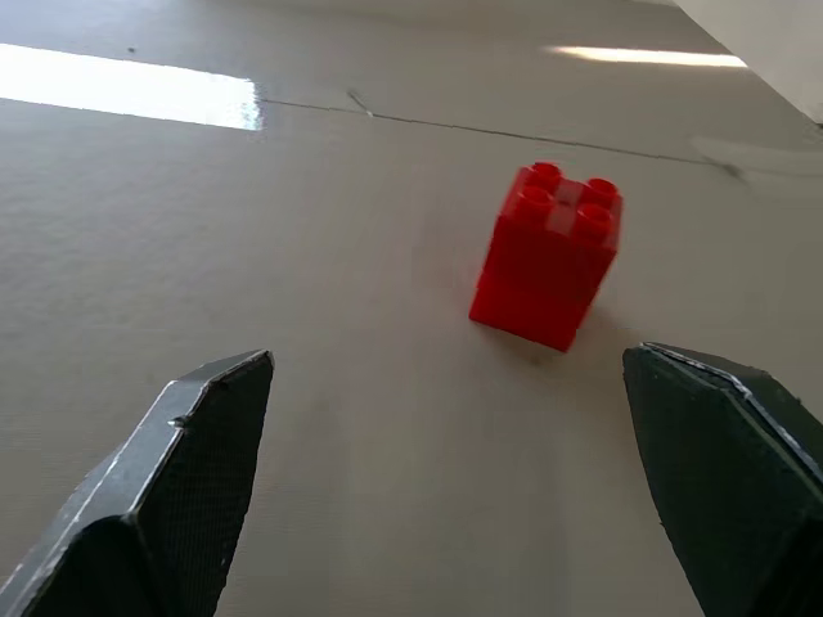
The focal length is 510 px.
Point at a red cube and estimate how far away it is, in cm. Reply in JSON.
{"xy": [549, 252], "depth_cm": 14.3}
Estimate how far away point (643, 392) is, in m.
0.093
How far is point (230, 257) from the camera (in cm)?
16.9
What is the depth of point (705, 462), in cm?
7.3
